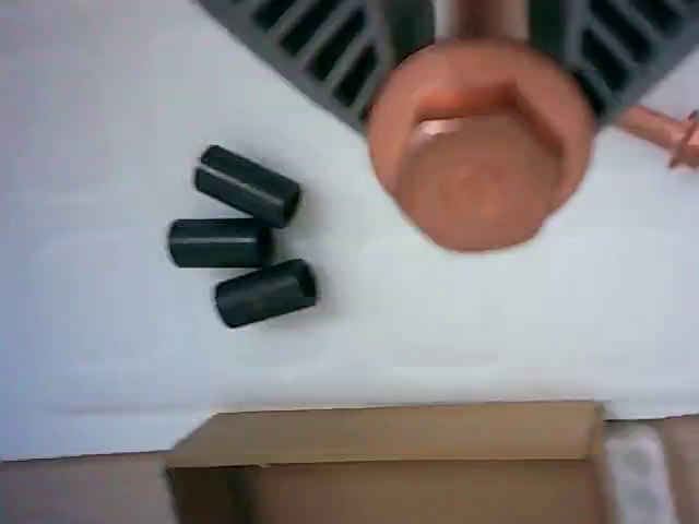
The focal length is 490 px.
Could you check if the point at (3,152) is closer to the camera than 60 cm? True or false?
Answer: true
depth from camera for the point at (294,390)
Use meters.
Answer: 0.346 m
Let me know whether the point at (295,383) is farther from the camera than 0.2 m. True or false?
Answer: true
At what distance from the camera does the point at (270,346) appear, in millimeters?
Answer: 346 mm
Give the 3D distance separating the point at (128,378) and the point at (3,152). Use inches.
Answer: 7.2 in
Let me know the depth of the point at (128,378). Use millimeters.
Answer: 350 mm
